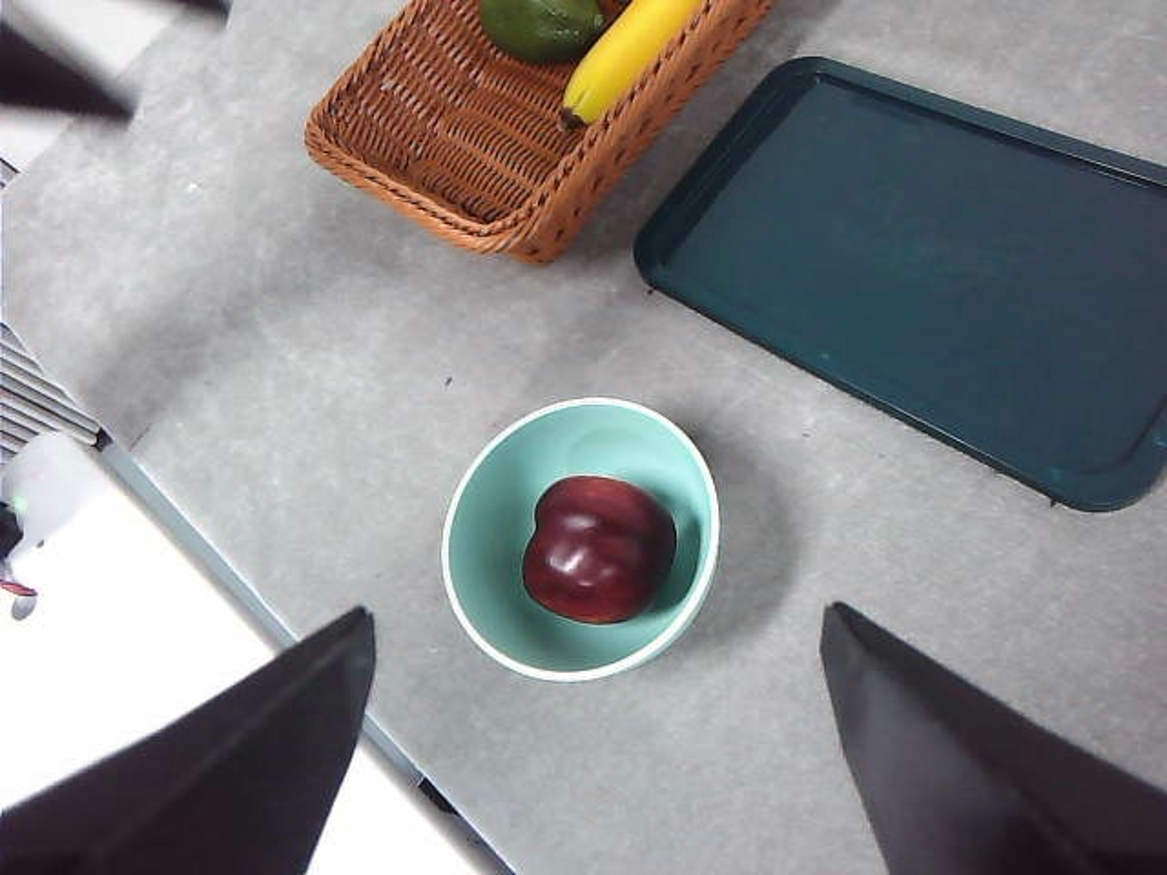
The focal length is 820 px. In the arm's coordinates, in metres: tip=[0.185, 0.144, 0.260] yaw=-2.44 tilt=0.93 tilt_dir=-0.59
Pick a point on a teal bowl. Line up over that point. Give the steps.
Teal bowl: pixel (586, 436)
Going straight down, the gripper lands at: (805, 794)
Offset right in the picture: about -0.075 m
Offset up in the picture: about 0.144 m
Picture right, in the arm's axes = (cos(yaw), sin(yaw)) = (cos(-2.44), sin(-2.44)) = (-0.764, -0.645)
Picture up, in the arm's axes = (-sin(yaw), cos(yaw)) = (0.645, -0.764)
Move = offset right * picture right + offset up * picture up = -0.075 * (-0.764, -0.645) + 0.144 * (0.645, -0.764) = (0.150, -0.062) m
New position = tip + move = (0.185, 0.144) + (0.150, -0.062) = (0.335, 0.082) m
Length of the move = sqrt(0.150^2 + (-0.062)^2) = 0.162 m
Lined up before the move (within 0.02 m)? 0.162 >= 0.02, so no
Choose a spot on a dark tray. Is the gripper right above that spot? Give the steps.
Dark tray: pixel (954, 259)
Going straight down, the gripper lands at: (805, 794)
Offset right in the picture: about 0.096 m
Offset up in the picture: about 0.229 m
Picture right, in the arm's axes = (cos(yaw), sin(yaw)) = (cos(-2.44), sin(-2.44)) = (-0.764, -0.645)
Picture up, in the arm's axes = (-sin(yaw), cos(yaw)) = (0.645, -0.764)
Move = offset right * picture right + offset up * picture up = 0.096 * (-0.764, -0.645) + 0.229 * (0.645, -0.764) = (0.074, -0.237) m
New position = tip + move = (0.185, 0.144) + (0.074, -0.237) = (0.259, -0.093) m
Length of the move = sqrt(0.074^2 + (-0.237)^2) = 0.248 m
Lined up (within 0.02 m)? 0.248 >= 0.02, so no
